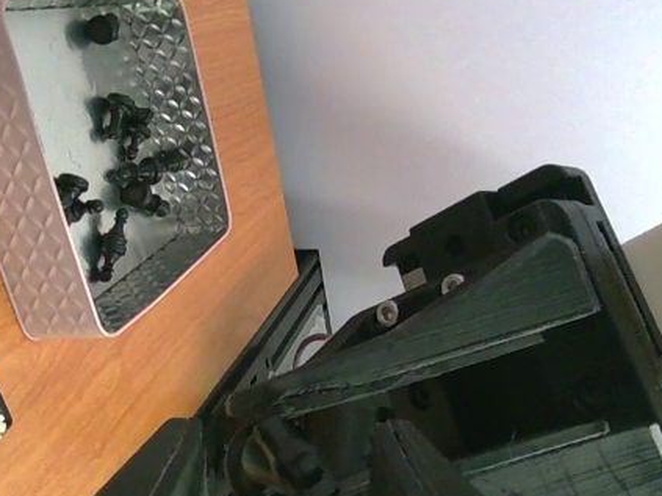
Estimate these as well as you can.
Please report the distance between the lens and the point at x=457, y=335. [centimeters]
The camera is separated from the point at x=457, y=335 by 11.9 cm.
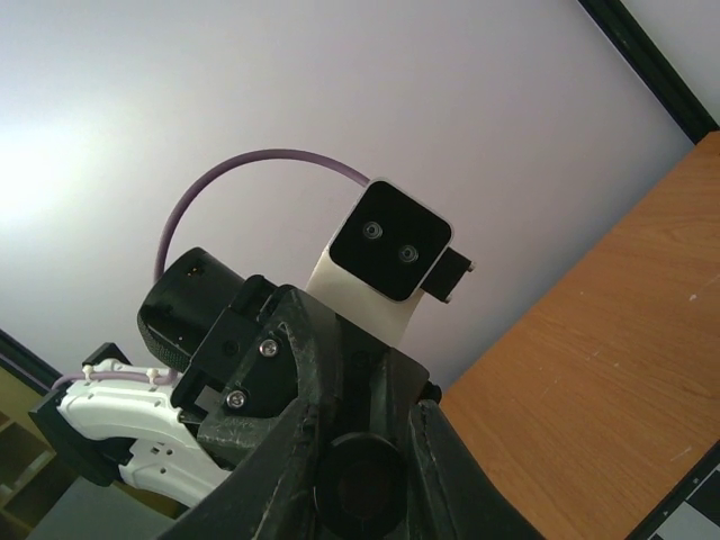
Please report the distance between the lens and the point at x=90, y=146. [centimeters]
The camera is separated from the point at x=90, y=146 by 63.8 cm.
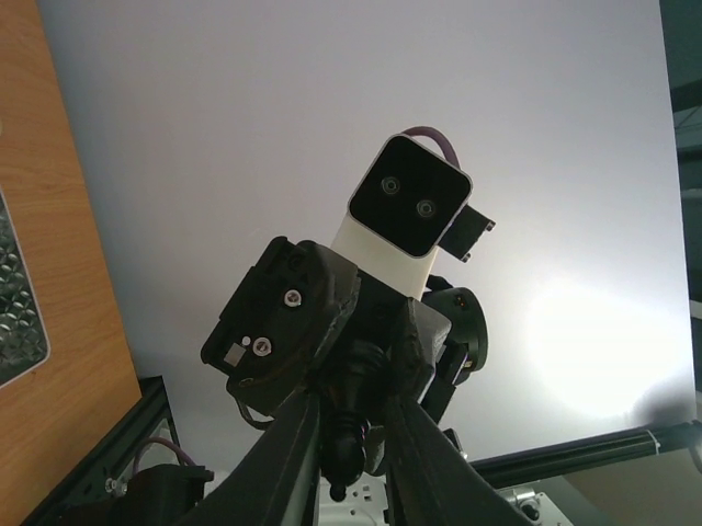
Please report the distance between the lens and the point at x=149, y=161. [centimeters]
The camera is separated from the point at x=149, y=161 by 67.6 cm.
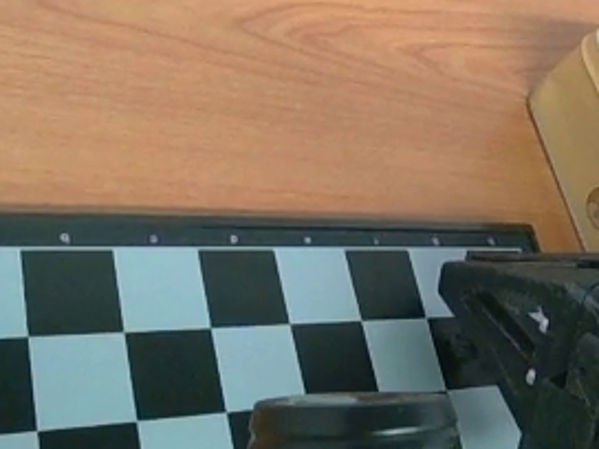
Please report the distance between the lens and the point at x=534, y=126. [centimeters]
The camera is separated from the point at x=534, y=126 by 47.0 cm.
